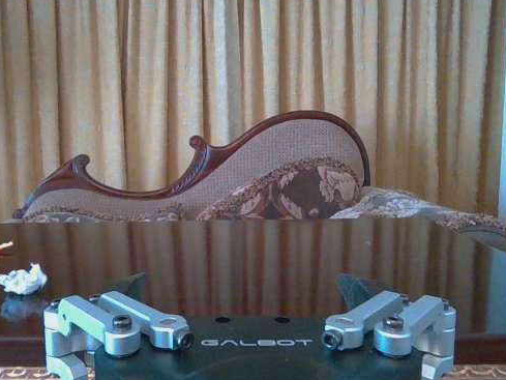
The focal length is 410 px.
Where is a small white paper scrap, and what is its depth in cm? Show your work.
Location: (24, 283)
Edge pixels: (4, 287), (44, 274)
Span in pixels = √((44 - 4)² + (287 - 274)²) = 42 px
Actual span ≈ 4.1 cm
Distance = focal length · actual span / span in pixels = 410 · 4.1 / 42 = 40.0 cm
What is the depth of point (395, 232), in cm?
63.7
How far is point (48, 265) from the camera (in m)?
0.509
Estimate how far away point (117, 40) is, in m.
2.358
